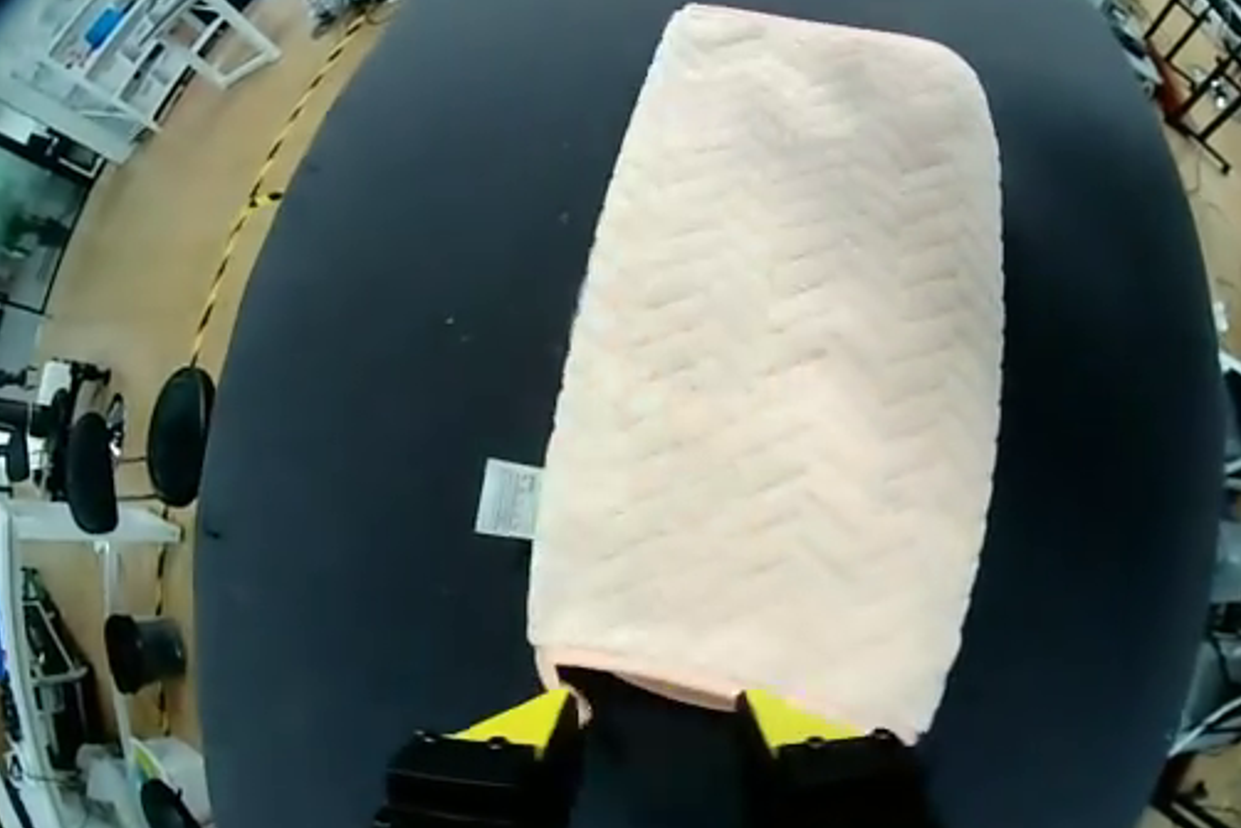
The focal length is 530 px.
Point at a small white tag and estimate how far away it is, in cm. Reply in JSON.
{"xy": [510, 495], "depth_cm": 21.0}
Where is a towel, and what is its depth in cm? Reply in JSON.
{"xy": [772, 448], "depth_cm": 18.1}
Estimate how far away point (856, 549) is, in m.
0.175
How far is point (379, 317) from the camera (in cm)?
25.0
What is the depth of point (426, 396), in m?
0.242
